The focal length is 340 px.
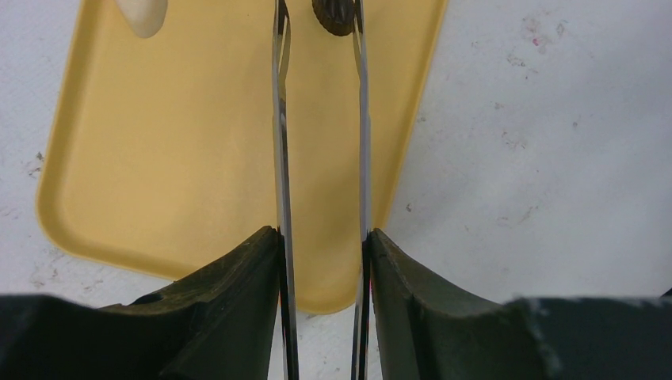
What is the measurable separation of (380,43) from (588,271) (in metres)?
0.229

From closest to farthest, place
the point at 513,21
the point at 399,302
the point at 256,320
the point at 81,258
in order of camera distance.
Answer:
the point at 399,302
the point at 256,320
the point at 81,258
the point at 513,21

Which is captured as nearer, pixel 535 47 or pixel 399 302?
pixel 399 302

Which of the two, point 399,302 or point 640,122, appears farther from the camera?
point 640,122

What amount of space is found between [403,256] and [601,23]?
0.261 meters

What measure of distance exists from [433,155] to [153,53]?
20.1cm

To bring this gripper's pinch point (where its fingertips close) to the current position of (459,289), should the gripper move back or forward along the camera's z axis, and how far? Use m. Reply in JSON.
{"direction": "back", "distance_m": 0.069}

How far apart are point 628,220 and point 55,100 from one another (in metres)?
0.415

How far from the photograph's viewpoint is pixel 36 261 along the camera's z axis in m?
0.229

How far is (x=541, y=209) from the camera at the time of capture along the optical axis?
0.250 meters

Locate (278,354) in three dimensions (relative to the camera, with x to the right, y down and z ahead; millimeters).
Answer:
(-40, 115, 245)

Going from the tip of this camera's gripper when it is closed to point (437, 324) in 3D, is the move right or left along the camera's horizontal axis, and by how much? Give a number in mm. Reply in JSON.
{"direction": "right", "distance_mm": 19}

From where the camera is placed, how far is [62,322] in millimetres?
36

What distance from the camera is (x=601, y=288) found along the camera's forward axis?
0.258 metres

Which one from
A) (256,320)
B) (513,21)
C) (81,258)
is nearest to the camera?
(256,320)

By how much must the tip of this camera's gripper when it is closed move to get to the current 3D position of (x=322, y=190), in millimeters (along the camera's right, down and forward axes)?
(-3, -20, 88)

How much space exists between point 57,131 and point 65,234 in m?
0.067

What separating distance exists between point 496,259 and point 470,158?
0.252ft

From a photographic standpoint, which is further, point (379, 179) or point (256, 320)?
point (379, 179)

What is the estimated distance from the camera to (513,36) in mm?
240

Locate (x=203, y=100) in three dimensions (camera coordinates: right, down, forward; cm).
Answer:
(-8.7, -6.3, 22.8)

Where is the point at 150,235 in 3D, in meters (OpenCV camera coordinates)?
(-0.125, 0.028, 0.231)

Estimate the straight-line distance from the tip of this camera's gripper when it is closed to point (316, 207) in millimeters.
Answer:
89

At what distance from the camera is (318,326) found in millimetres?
245

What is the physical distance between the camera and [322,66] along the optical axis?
231 mm

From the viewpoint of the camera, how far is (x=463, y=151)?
0.244m

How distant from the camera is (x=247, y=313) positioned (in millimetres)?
93
